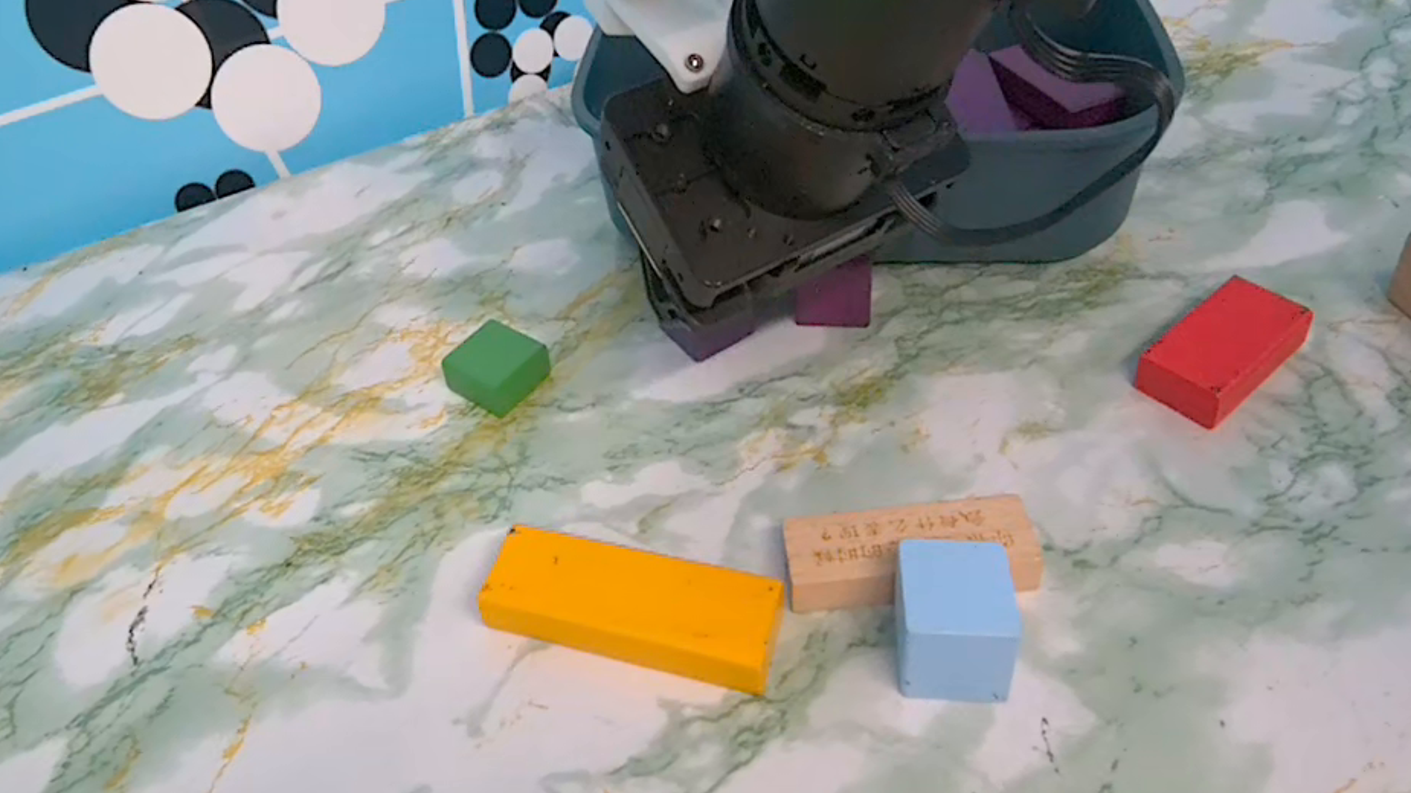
Operator: Looking at this photo, is the red block near (1239, 336) or the pale blue cube near (954, 578) farther from where the picture was taken?
Robot: the red block
Operator: How long would a straight line from the yellow bar near (679, 616) to the green cube near (496, 368) be?
Robot: around 0.131 m
Operator: How wide does the pale blue cube near (954, 578) measure?
Robot: around 0.032 m
Operator: From the red block near (1239, 336), how far is the pale blue cube near (954, 578)?
Robot: around 0.159 m
Operator: How big is the yellow bar near (679, 616) along its longest side?
Robot: around 0.089 m
Operator: The yellow bar near (679, 616) vs the green cube near (496, 368), which is nearer the lens?
Robot: the yellow bar
